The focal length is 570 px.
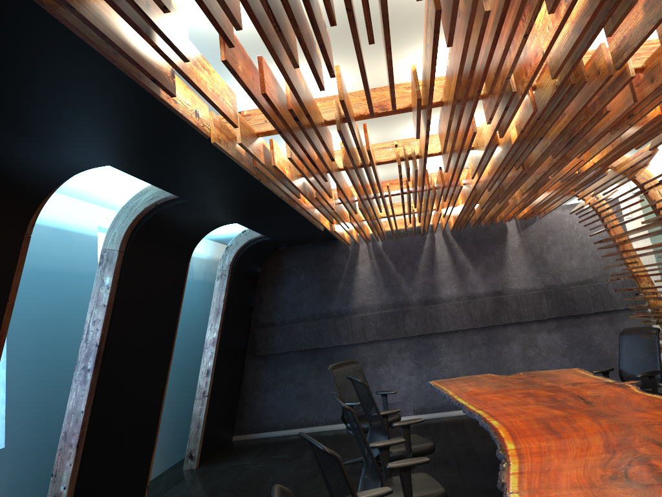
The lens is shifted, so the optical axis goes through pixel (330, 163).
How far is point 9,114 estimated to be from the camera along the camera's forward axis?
9.74 feet

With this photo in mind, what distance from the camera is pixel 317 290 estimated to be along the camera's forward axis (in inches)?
388

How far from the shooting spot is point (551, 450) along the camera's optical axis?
358cm

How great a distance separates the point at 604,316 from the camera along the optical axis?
9135 mm

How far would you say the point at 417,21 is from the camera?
3.66 m

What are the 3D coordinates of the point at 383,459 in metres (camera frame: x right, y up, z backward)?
(0.40, -2.29, -4.39)

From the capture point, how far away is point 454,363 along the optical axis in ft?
30.4

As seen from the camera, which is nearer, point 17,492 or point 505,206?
point 17,492

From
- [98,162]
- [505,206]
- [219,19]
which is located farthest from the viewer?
[505,206]

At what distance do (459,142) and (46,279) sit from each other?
461cm

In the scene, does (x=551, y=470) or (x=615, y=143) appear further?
(x=615, y=143)

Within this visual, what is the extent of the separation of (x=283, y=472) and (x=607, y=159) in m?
5.32

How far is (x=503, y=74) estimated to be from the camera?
3.09 m

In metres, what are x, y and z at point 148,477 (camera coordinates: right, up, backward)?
(-2.05, -3.52, -6.36)

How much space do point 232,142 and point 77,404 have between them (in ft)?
9.88

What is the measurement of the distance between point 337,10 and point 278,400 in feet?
25.9

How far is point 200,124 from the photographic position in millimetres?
3211

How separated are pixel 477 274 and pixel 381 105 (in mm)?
6502

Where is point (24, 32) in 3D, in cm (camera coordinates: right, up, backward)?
(-121, 52, -224)

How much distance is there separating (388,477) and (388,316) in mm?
5242

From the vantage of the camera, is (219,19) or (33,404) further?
(33,404)

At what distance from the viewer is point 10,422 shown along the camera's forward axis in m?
5.22

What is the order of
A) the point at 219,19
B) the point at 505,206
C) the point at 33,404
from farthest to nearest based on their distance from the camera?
the point at 505,206 → the point at 33,404 → the point at 219,19
